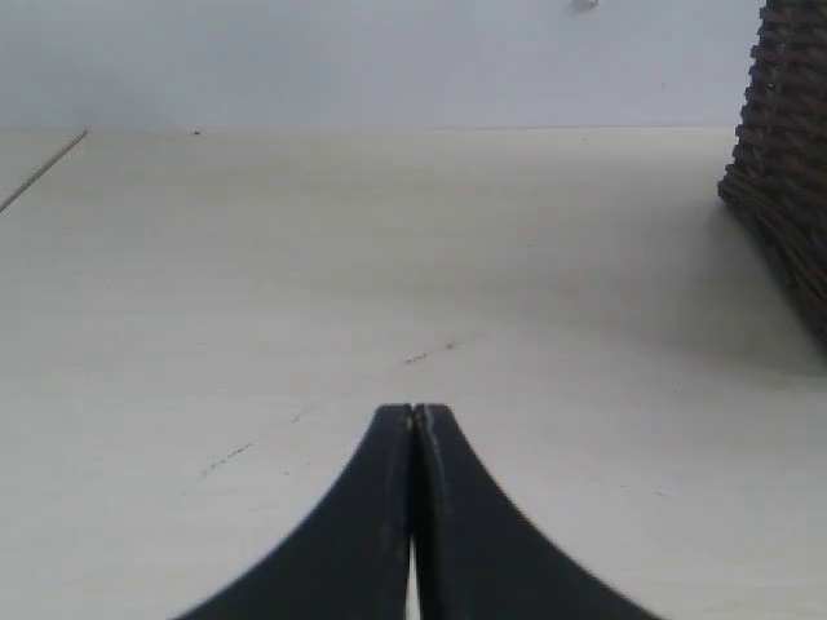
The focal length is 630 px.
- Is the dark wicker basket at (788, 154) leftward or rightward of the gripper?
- right
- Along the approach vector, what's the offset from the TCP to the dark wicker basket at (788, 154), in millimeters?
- 347 mm
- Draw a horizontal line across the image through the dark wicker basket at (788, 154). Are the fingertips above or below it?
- below
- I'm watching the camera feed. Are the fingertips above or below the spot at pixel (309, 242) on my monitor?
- below
